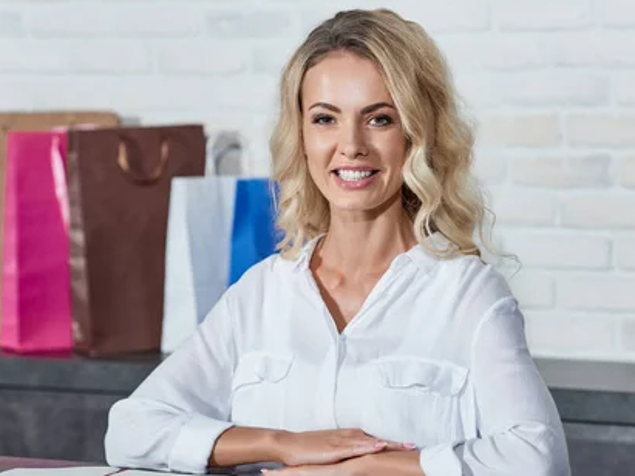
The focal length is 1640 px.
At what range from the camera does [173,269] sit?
11.6 feet

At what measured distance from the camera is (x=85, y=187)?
3.57 meters

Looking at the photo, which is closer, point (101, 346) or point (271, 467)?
point (271, 467)

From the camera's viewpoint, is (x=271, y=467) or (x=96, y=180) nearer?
(x=271, y=467)

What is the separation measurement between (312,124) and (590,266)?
38.9 inches

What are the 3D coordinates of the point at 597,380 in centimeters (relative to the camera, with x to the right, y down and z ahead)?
(54, 27, 315)

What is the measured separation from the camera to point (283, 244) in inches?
111

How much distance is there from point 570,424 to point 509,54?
0.88 m

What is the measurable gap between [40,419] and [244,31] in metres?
1.01

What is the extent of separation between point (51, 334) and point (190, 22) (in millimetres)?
811

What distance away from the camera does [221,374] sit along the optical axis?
2.72 m

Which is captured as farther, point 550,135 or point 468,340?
point 550,135

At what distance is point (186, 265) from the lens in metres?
3.53

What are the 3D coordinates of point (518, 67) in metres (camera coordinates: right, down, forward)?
(0.43, -0.37, 3.54)

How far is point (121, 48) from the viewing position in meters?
3.99

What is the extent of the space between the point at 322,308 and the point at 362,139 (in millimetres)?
280

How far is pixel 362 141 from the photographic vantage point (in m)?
2.66

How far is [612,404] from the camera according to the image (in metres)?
3.02

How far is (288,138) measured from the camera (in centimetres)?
280

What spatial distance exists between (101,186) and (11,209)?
8.7 inches

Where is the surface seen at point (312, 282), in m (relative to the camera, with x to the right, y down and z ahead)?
(-0.01, 0.07, 2.72)
